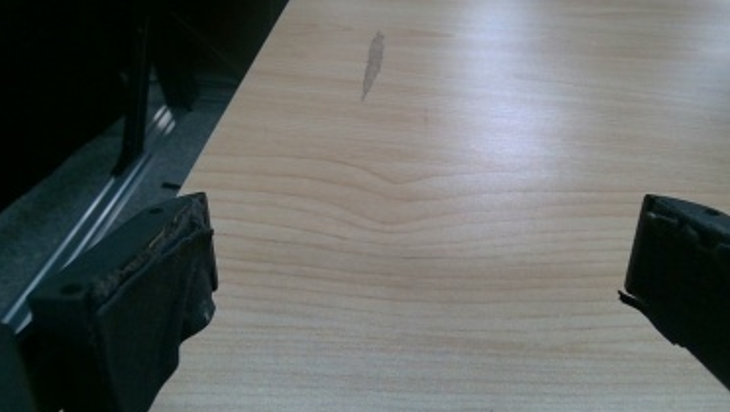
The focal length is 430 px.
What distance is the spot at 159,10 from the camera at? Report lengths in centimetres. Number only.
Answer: 113.8
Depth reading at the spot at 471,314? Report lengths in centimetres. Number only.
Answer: 14.5
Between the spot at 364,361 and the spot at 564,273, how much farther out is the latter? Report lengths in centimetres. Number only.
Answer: 2.6
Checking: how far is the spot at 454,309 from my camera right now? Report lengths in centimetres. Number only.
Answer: 14.6
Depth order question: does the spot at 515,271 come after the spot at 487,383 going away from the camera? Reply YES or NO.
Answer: YES.
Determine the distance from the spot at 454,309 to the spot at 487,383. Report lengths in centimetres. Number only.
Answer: 2.7
